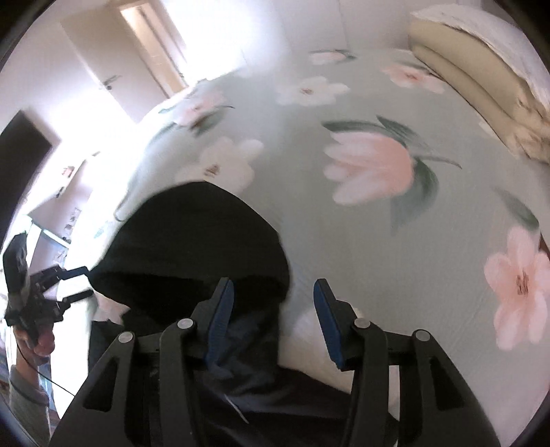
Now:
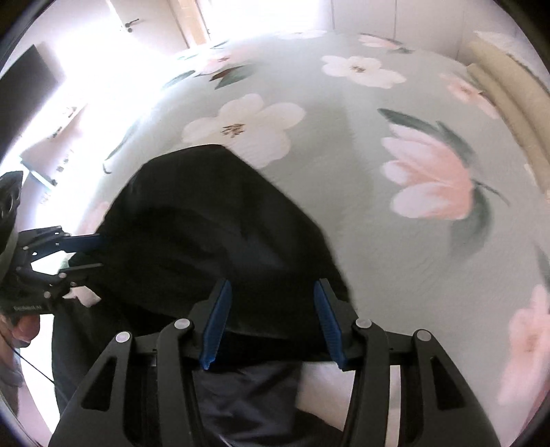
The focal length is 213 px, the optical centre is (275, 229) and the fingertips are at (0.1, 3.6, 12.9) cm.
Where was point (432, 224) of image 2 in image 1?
[372, 205]
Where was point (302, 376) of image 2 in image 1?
[282, 337]
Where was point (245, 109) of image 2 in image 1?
[220, 151]
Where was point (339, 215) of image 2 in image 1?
[293, 217]
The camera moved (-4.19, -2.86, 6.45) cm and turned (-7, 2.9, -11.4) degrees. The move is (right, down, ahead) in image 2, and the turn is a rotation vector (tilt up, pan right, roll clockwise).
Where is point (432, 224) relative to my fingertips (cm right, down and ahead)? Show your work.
In image 1: (372, 205)
Lens distortion: too large to triangulate
Depth ~ 16.2 cm
Right of the camera ~ 15.0 cm
Down from the camera ~ -0.5 cm
From the fingertips = (right, down, depth) - fingertips = (15.0, -0.5, 16.2) - (0.1, 3.6, 12.9) = (14.9, -4.1, 3.3) cm
Between the fingers? no
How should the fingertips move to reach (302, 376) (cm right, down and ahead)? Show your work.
In image 1: (282, 337)
Lens distortion: too large to triangulate
Depth ~ 13.2 cm
Right of the camera ~ 2.1 cm
Down from the camera ~ 11.2 cm
From the fingertips = (right, down, depth) - fingertips = (2.1, 11.2, 13.2) - (0.1, 3.6, 12.9) = (2.0, 7.6, 0.3) cm
Between the fingers? no
